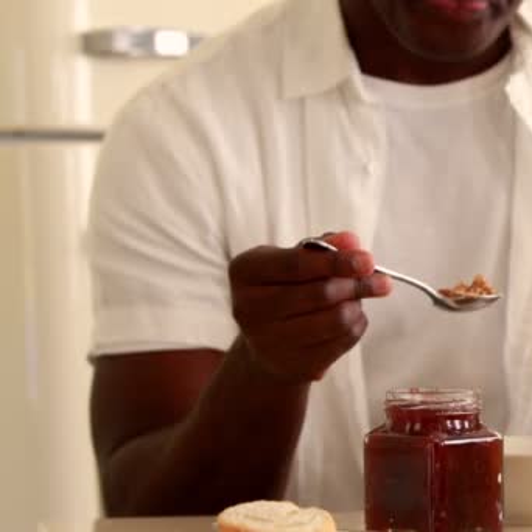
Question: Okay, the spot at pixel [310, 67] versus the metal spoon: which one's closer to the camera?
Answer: metal spoon

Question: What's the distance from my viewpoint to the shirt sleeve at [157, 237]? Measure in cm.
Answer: 214

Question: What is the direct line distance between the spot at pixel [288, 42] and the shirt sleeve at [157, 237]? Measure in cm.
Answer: 23

